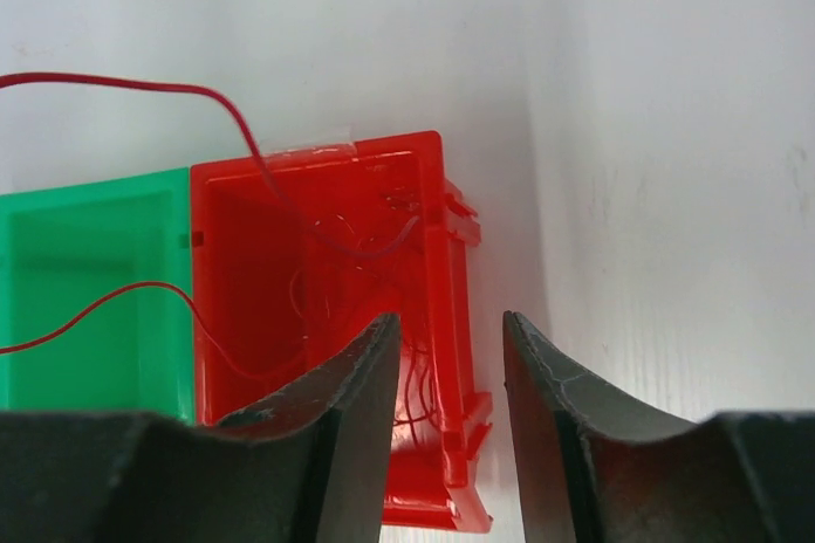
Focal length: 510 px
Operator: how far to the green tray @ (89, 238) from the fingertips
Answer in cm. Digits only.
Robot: 24.7
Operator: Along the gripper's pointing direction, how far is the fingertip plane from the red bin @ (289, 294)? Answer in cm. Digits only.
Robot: 8.2
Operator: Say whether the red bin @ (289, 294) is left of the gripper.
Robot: yes
